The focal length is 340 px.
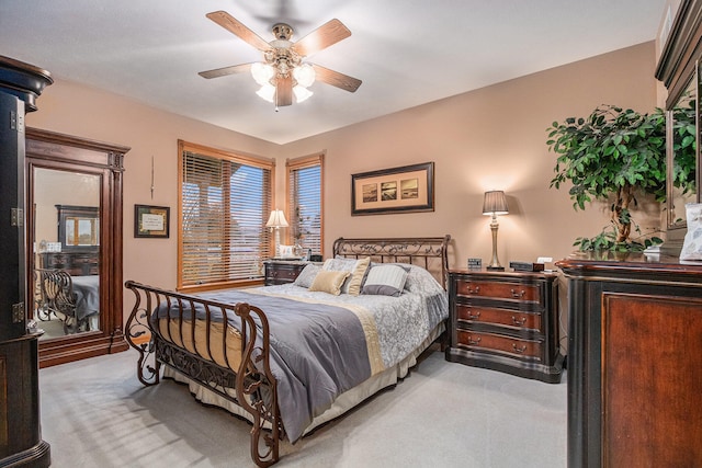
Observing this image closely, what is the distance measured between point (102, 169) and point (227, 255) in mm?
1938

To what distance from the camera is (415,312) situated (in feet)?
10.3

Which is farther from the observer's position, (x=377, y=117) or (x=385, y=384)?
(x=377, y=117)

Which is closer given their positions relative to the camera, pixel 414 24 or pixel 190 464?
pixel 190 464

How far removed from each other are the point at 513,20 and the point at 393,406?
10.1 ft

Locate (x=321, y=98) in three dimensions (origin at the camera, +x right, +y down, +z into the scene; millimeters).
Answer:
(-342, -1598, 3939)

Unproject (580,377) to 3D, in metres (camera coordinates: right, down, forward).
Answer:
(0.75, 0.47, 1.10)

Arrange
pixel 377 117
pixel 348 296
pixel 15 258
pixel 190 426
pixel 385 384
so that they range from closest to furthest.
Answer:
pixel 15 258 → pixel 190 426 → pixel 385 384 → pixel 348 296 → pixel 377 117

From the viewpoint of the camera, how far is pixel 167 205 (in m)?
4.37

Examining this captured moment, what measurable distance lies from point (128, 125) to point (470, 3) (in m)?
3.87

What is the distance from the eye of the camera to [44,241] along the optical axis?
3.29 m

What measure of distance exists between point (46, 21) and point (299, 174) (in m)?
3.42

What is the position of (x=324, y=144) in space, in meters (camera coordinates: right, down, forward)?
(-0.42, -1.39, 5.18)

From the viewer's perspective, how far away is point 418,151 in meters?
4.21

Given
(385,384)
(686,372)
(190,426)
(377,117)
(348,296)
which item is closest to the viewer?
(686,372)

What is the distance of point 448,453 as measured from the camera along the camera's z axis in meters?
1.94

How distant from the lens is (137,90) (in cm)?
374

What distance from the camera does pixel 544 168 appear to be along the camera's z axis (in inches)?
132

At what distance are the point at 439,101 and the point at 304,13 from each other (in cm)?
208

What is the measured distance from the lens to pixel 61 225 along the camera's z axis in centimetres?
345

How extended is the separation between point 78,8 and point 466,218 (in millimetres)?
3861

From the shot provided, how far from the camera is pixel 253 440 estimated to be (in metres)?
1.79

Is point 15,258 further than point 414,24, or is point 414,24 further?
point 414,24
